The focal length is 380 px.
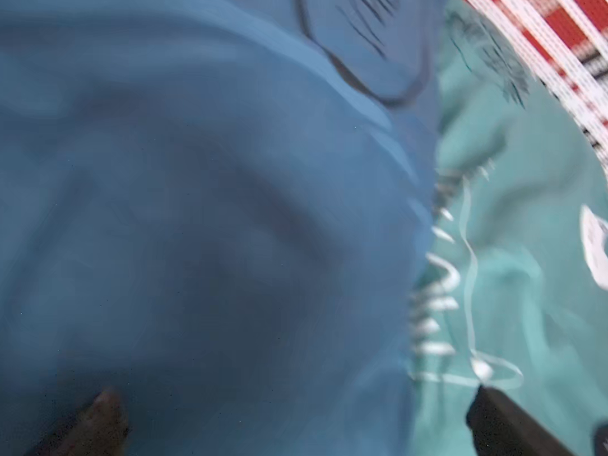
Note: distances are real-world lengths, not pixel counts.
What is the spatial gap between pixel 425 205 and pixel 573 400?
0.200 metres

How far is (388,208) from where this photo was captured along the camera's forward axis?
170 millimetres

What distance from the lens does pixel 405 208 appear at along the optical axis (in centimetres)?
18.0

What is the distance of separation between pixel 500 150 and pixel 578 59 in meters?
0.274

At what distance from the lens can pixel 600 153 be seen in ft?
1.943

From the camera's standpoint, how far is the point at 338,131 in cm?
15.4

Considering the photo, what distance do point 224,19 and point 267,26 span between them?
17 mm

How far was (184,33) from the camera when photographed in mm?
123

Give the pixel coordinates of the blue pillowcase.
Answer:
(100, 157)

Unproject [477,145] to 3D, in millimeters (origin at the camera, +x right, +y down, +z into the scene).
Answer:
(152, -69, 331)

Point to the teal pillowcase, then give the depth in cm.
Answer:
(538,271), 30.3 cm

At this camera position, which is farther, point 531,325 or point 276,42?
point 531,325

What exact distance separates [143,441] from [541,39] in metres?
0.594

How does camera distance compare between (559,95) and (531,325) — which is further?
(559,95)

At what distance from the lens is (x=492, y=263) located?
0.904ft

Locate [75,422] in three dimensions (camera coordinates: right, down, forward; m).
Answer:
(-0.049, 0.039, 0.082)

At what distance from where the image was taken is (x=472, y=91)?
348 mm

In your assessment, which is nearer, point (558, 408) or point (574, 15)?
point (558, 408)

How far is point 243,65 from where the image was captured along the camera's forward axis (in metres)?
0.133
